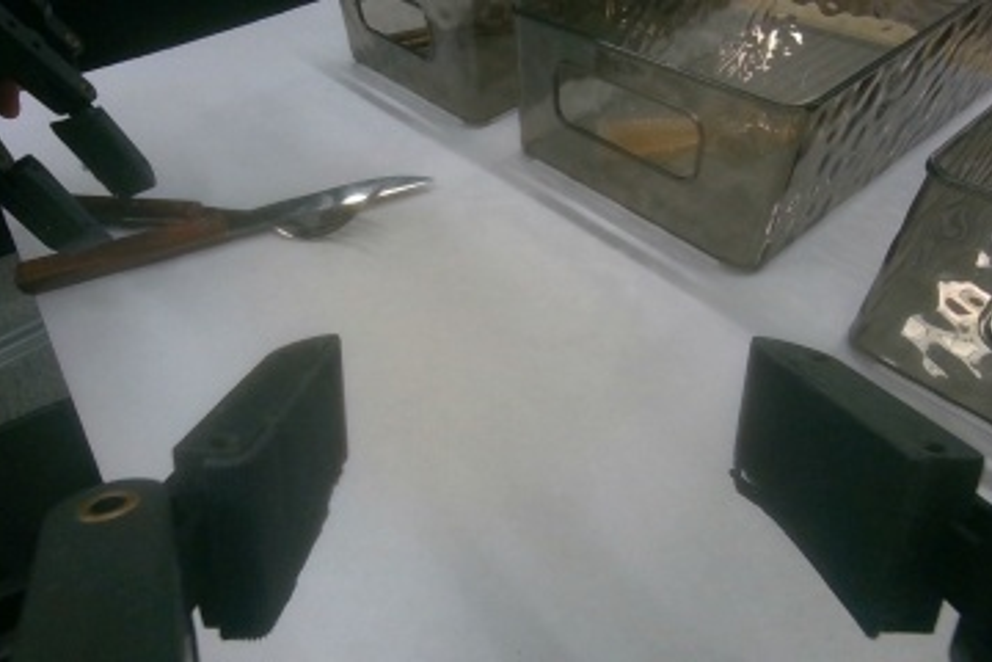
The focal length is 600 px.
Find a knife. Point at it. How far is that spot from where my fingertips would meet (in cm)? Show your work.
Where the fingertips would meet: at (534, 366), depth: about 11.2 cm
Knife: at (307, 216), depth: about 31.0 cm
Ahead = object depth - fingertip depth = 31.0 - 11.2 = 19.8 cm
Right of the fingertips: about -10.2 cm
Down from the fingertips: about -6.6 cm
Straight-line distance = sqrt(ahead^2 + right^2 + down^2) = sqrt(19.8^2 + (-10.2)^2 + (-6.6)^2) = 23.2 cm
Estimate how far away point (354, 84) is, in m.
0.413
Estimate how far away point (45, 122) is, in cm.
40.5
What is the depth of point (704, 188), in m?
0.247
